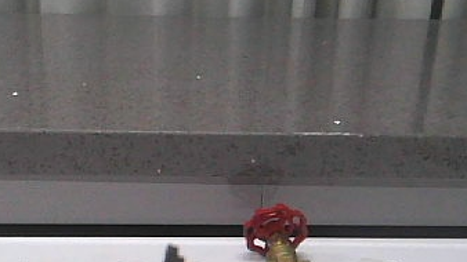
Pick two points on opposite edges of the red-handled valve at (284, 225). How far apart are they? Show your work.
True span ≈ 5.0 cm
Edge pixels: (245, 235), (307, 220)
Span in the image = √((307 - 245)² + (235 - 220)²) = 64 px
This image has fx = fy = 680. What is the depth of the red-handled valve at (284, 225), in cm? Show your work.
Distance from the camera = focal length · true span / span in the image = 680 · 5.0 / 64 = 53.1 cm
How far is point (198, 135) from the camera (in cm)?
55.1
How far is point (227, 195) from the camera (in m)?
0.578
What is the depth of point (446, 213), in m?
0.591
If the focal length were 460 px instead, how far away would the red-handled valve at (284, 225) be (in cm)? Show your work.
Distance from the camera = focal length · true span / span in the image = 460 · 5.0 / 64 = 35.9 cm
